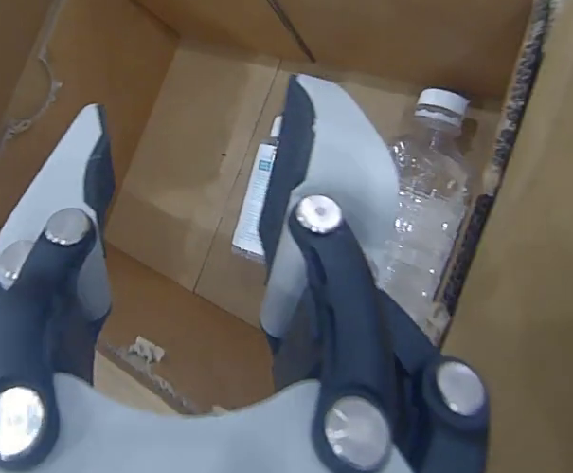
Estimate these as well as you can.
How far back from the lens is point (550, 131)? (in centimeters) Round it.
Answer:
17 cm.
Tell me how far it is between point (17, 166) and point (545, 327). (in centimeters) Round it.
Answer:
33 cm.
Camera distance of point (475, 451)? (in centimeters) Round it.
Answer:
7 cm.
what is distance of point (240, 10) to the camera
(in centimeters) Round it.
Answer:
31 cm.
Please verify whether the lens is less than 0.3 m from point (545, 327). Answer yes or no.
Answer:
Yes.
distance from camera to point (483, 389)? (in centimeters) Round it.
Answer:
8 cm.
